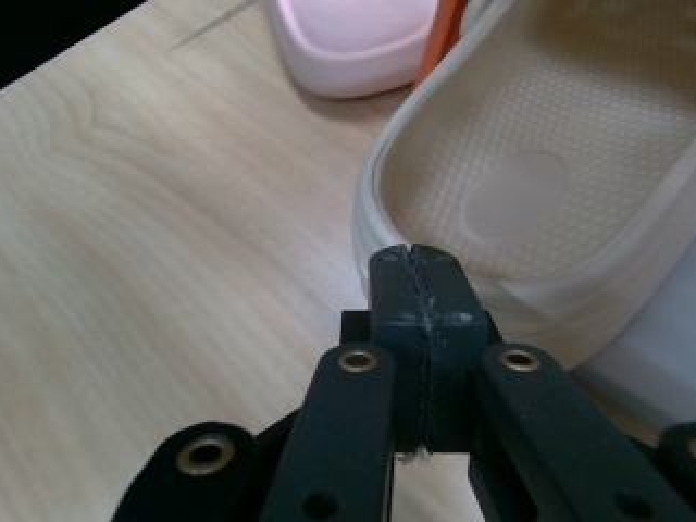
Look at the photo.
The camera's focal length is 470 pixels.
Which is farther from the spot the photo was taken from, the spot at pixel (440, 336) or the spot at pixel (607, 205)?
the spot at pixel (607, 205)
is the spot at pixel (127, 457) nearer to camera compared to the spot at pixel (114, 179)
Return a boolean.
true
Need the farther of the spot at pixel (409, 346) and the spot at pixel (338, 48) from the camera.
the spot at pixel (338, 48)
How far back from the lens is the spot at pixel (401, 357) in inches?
3.1 inches
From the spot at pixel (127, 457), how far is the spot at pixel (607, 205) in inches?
6.8 inches
